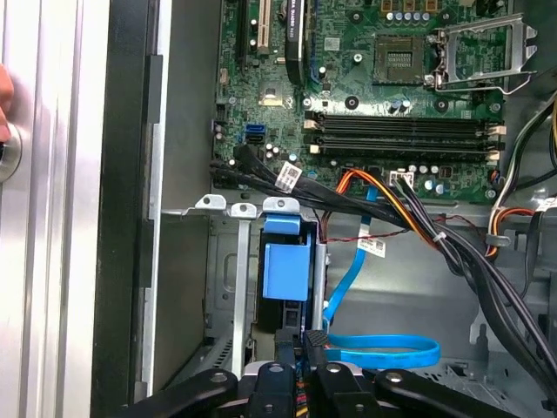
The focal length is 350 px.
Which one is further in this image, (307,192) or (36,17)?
(36,17)

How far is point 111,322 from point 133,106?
9.7 centimetres

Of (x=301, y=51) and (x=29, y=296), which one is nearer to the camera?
(x=301, y=51)

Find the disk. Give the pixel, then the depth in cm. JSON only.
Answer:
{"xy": [288, 273], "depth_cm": 16.3}

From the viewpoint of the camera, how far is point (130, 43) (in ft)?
0.502

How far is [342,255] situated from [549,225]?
152 mm

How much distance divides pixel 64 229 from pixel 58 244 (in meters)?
0.016

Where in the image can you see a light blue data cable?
(383, 353)

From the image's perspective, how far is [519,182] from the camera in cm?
29.2

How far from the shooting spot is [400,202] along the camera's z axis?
24.2cm

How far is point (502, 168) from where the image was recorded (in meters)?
0.288

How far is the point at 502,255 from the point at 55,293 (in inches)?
16.11

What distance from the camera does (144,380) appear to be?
160 mm

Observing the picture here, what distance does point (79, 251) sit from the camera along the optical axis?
0.346 metres

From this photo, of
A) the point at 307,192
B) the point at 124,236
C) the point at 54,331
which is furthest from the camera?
the point at 54,331

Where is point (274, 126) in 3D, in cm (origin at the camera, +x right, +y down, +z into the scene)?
(-0.2, -7.6, 30.4)

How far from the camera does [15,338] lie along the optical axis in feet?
1.155

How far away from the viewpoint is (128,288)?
0.506ft

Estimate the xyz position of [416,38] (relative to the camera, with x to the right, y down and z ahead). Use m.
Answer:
(0.119, -0.148, 0.291)
